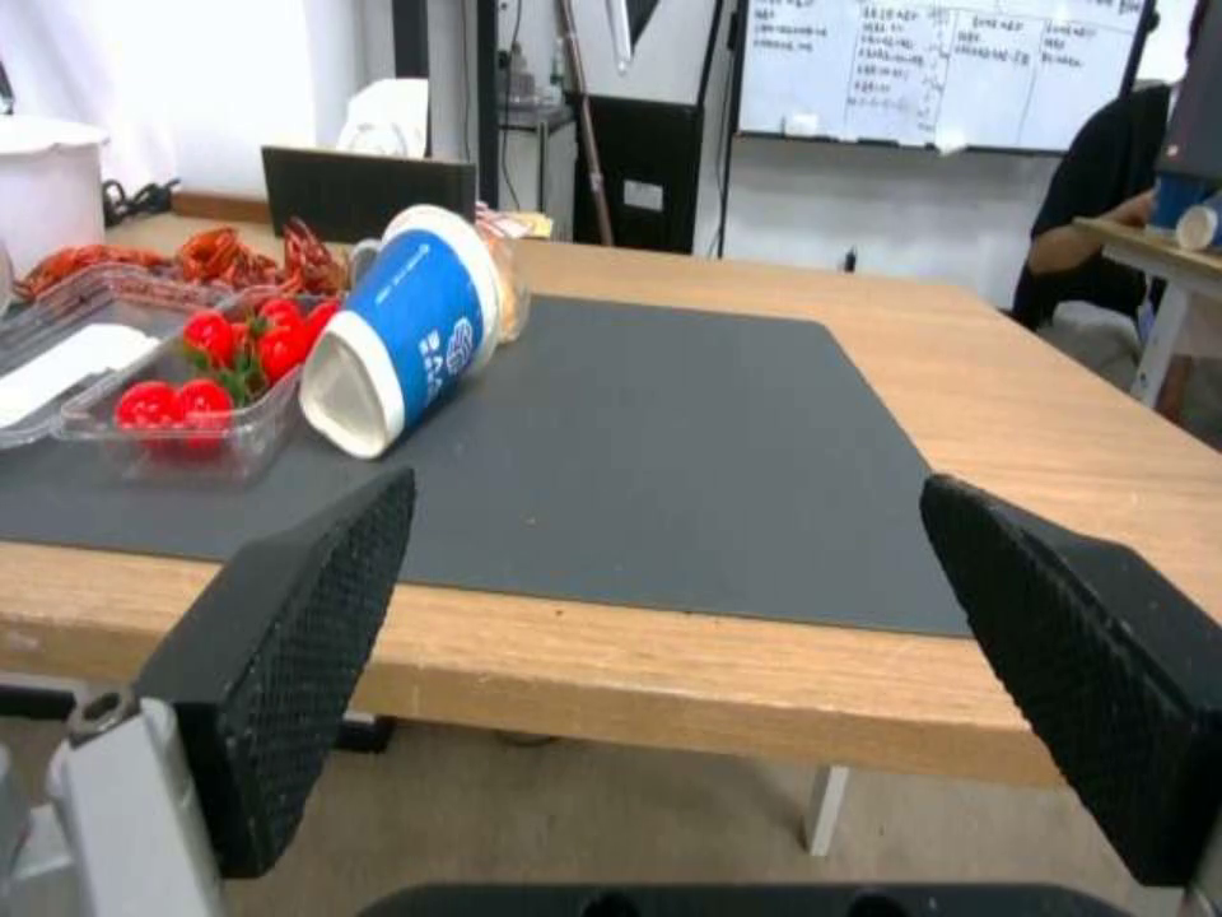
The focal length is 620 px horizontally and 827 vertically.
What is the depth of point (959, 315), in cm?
60.7
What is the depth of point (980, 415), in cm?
39.8
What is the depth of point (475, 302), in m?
0.360
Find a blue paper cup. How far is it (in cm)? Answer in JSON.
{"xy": [418, 326], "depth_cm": 32.2}
